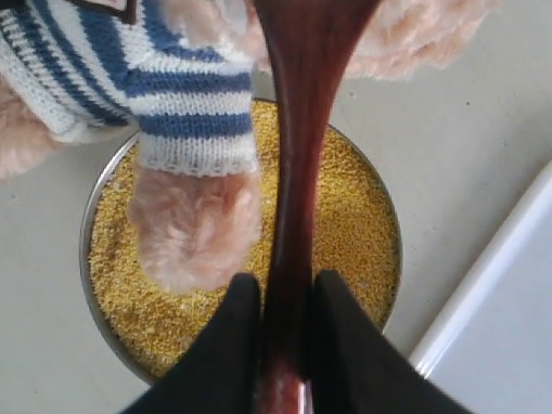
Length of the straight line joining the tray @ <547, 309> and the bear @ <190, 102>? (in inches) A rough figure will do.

10 inches

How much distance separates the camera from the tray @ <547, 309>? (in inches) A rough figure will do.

12 inches

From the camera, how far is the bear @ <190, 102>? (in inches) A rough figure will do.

7 inches

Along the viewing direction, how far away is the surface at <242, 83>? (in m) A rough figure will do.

0.19 meters

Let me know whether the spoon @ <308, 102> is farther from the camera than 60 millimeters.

yes

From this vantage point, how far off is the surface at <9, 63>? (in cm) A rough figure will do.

17 centimeters

